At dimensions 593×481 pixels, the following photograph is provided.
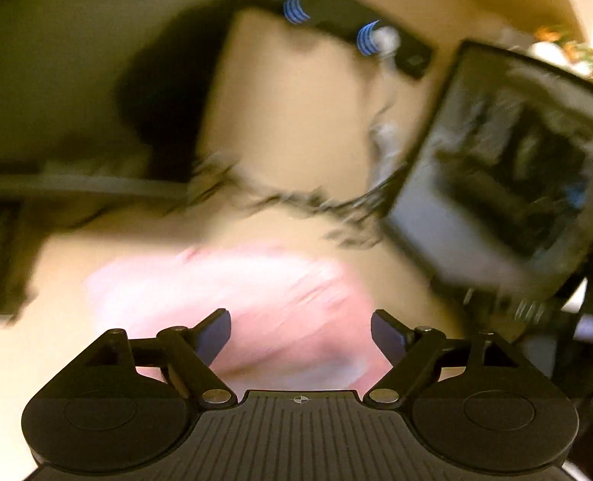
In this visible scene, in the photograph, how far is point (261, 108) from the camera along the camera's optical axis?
0.39m

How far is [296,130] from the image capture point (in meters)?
0.43

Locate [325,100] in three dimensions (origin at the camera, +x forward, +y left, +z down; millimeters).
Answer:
(418, -47, -227)

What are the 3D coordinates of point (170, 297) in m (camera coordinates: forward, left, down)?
(0.236, 0.115, 0.051)

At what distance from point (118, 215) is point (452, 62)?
0.56 metres

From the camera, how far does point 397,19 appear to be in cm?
34.5

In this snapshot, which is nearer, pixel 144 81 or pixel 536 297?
pixel 144 81

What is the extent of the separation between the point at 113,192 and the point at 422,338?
21.9 cm

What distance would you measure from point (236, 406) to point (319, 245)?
0.35 m

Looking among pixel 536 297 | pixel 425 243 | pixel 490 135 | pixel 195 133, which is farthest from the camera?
pixel 425 243

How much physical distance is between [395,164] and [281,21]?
328mm

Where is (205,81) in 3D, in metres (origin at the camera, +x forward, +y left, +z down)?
(0.172, 0.065, -0.113)

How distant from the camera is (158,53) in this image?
0.475 ft

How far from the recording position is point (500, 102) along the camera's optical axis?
31.4 centimetres

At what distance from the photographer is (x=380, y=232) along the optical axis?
520mm

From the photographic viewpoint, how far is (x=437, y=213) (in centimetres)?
42.7

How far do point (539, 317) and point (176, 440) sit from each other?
412 millimetres

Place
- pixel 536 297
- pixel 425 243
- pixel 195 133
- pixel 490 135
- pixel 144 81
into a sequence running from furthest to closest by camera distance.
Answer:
1. pixel 425 243
2. pixel 490 135
3. pixel 536 297
4. pixel 195 133
5. pixel 144 81

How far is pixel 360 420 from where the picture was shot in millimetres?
52

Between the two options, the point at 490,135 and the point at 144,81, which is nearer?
the point at 144,81

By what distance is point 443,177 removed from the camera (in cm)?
41.9

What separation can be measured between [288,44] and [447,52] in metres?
0.32
